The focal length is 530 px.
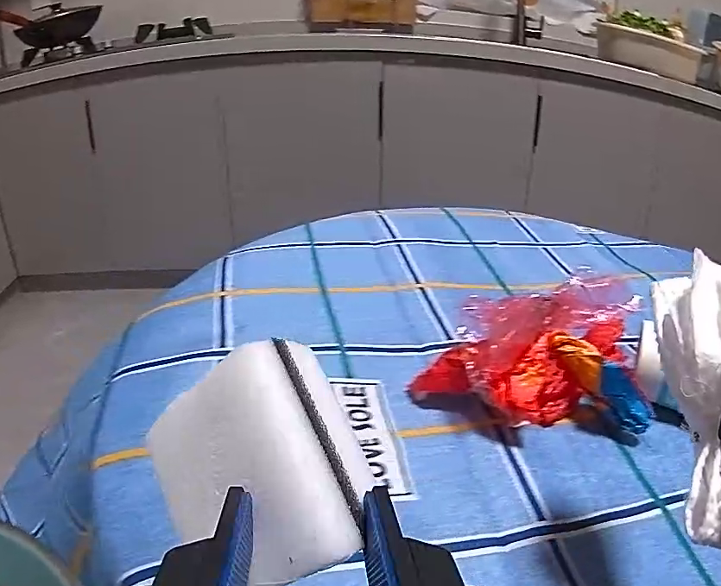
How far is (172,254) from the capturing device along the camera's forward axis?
5.238 feet

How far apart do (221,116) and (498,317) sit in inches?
50.94

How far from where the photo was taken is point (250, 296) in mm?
402

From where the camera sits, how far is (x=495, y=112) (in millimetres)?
1383

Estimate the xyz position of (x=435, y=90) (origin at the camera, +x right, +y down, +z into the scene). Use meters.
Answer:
(0.208, -0.549, 1.358)

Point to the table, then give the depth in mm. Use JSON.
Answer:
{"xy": [513, 553], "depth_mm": 221}

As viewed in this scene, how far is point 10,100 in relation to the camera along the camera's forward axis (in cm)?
131.6

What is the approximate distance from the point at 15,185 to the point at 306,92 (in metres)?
0.983

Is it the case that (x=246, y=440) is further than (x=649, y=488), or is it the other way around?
(x=649, y=488)

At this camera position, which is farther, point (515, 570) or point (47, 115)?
point (47, 115)

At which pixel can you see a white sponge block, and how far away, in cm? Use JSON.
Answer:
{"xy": [256, 465], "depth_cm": 11.8}

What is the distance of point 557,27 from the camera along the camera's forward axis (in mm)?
1737

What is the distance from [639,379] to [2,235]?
1850 millimetres

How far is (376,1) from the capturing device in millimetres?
1636

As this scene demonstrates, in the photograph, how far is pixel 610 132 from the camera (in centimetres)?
139.2

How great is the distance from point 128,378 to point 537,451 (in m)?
0.256

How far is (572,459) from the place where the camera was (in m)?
0.279

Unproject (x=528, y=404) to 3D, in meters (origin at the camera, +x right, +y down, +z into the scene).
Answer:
(0.092, 0.058, 0.275)
